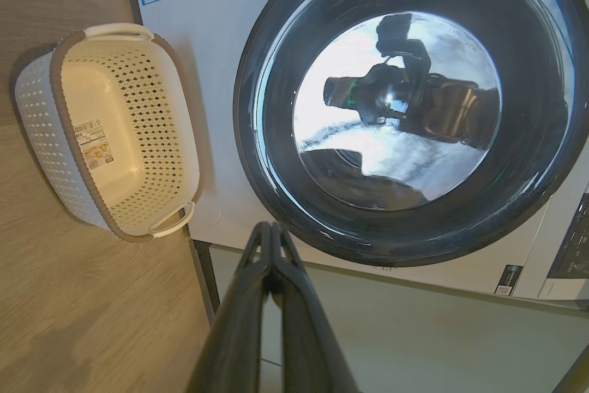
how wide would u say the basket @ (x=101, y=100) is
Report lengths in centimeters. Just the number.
24.3
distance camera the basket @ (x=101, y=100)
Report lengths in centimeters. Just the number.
47.7
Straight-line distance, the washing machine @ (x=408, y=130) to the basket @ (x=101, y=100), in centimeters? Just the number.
53.6
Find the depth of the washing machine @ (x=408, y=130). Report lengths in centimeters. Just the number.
42.3
